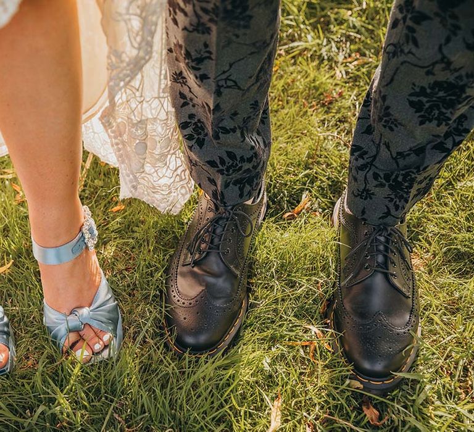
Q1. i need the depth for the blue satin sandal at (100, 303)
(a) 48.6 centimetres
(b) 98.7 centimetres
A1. (b) 98.7 centimetres

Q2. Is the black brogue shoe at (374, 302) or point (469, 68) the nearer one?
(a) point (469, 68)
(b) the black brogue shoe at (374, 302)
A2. (a) point (469, 68)

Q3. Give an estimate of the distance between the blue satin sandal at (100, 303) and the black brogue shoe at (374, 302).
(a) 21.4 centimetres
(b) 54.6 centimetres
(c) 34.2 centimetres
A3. (c) 34.2 centimetres

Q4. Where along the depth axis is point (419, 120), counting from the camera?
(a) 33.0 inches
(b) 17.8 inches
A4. (a) 33.0 inches

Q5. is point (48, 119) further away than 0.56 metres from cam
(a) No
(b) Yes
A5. (b) Yes

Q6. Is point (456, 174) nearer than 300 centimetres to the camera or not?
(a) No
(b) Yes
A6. (b) Yes

